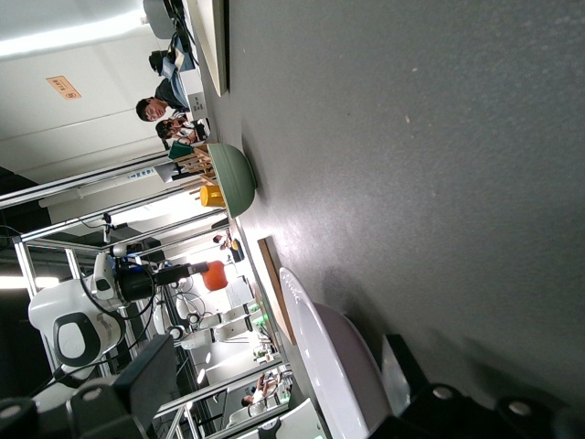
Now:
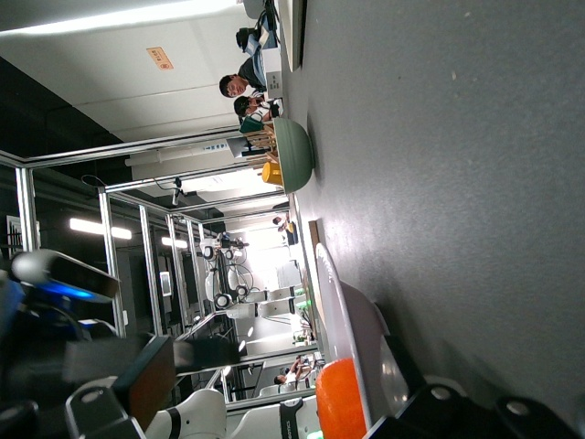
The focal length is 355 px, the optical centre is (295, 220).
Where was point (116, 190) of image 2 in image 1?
[35, 237]
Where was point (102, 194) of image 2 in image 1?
[18, 244]
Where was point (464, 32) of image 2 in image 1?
[414, 83]
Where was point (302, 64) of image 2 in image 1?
[229, 89]
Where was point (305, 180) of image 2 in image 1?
[250, 202]
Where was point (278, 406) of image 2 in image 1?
[256, 432]
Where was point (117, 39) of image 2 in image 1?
[9, 71]
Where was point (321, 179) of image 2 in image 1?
[266, 199]
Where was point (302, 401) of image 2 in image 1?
[279, 420]
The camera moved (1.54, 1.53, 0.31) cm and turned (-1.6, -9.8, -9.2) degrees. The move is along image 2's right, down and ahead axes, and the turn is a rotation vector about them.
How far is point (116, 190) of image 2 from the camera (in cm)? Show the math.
In image 1: (35, 237)
Lens distortion: small
Corrected for the turn = (35, 237) rotated by (1.6, 9.8, 9.2) degrees = (120, 193)
Shift in x = 120 − 116 = 4 px, too small to triangulate
Estimated depth ≈ 214.4 cm
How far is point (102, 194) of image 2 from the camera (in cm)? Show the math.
In image 1: (18, 244)
Lens distortion: small
Corrected for the turn = (18, 244) rotated by (1.6, 9.8, 9.2) degrees = (105, 197)
Shift in x = 105 − 102 = 3 px, too small to triangulate
Estimated depth ≈ 212.5 cm
